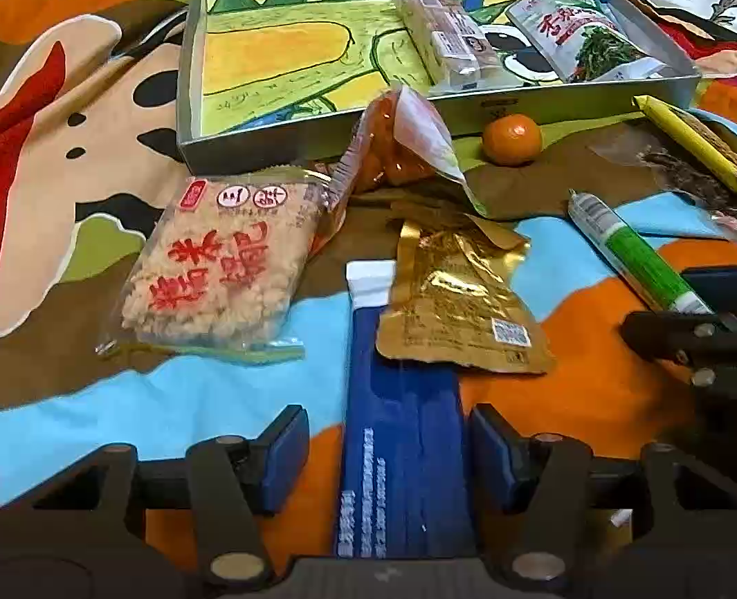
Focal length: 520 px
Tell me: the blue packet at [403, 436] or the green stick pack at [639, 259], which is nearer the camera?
The blue packet.
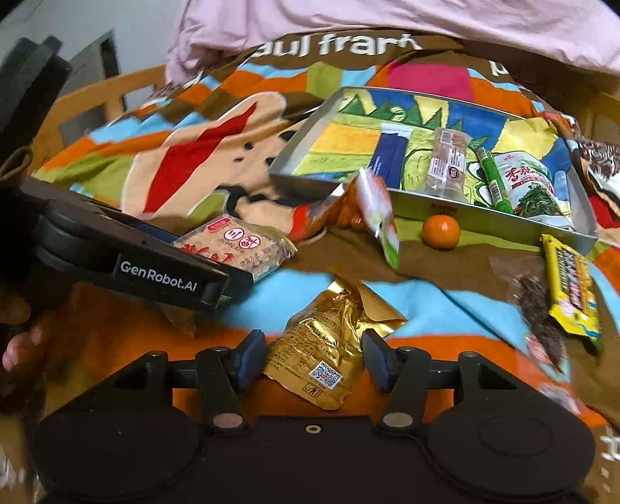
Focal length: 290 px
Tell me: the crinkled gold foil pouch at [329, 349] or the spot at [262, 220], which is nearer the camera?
The crinkled gold foil pouch at [329, 349].
